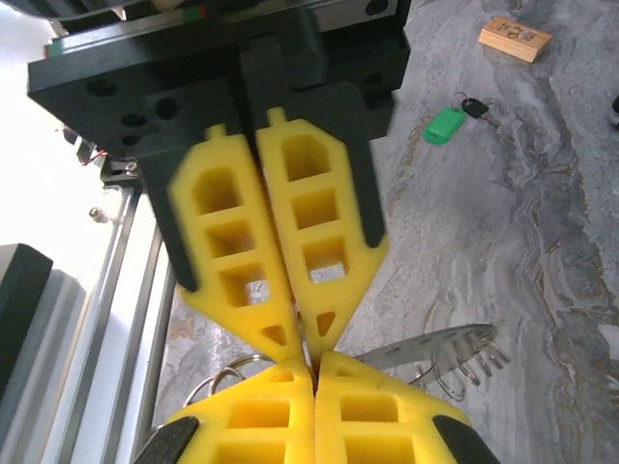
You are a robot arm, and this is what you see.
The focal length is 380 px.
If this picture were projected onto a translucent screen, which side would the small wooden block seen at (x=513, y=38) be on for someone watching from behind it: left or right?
Left.

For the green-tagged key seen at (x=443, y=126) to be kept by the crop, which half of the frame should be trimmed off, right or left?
Left.

